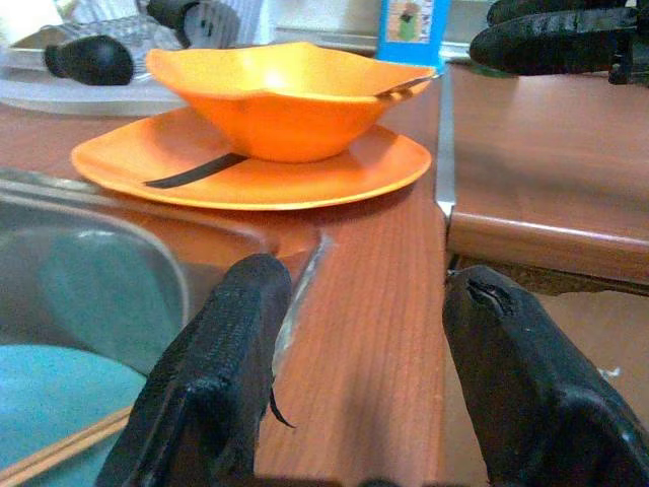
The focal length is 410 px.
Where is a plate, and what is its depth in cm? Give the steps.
Location: (255, 172)
Edges: (75, 147), (418, 178)
Span in pixels = √((418 − 75)² + (178 − 147)²) = 344 px
True span ≈ 22.1 cm
Distance from the camera = focal length × true span / span in pixels = 410 × 22.1 / 344 = 26.3 cm
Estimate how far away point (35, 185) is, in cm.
26.0
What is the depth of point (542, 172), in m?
0.328
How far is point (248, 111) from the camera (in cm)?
22.9
